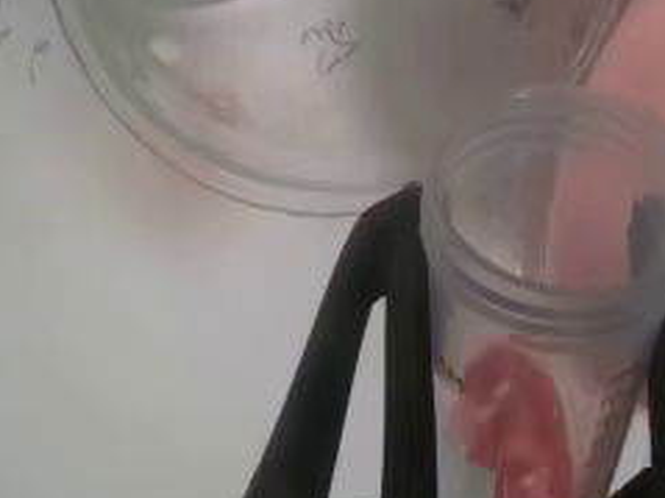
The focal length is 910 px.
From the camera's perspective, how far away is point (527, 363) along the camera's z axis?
0.347 ft

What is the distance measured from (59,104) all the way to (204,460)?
0.12 m

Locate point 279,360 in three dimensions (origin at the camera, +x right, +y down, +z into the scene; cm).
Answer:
(-1.5, 3.3, 27.2)

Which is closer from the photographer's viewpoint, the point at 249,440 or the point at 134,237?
the point at 134,237

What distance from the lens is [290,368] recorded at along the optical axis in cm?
27.5

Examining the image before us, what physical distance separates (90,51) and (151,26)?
0.01m

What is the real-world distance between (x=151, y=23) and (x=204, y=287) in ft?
0.24

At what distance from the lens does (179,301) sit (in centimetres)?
25.1

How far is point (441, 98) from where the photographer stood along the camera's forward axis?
251 mm

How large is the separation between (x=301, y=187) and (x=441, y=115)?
4.4 cm

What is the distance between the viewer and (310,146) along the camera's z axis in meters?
0.24

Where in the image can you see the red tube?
(543, 410)

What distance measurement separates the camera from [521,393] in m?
0.11

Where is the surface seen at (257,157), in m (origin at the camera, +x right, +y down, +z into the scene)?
(-0.018, -0.024, 0.239)

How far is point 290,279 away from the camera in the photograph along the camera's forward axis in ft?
0.85

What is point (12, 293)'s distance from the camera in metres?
0.23

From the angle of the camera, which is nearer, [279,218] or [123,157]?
[123,157]

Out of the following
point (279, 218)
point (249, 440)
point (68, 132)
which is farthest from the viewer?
point (249, 440)
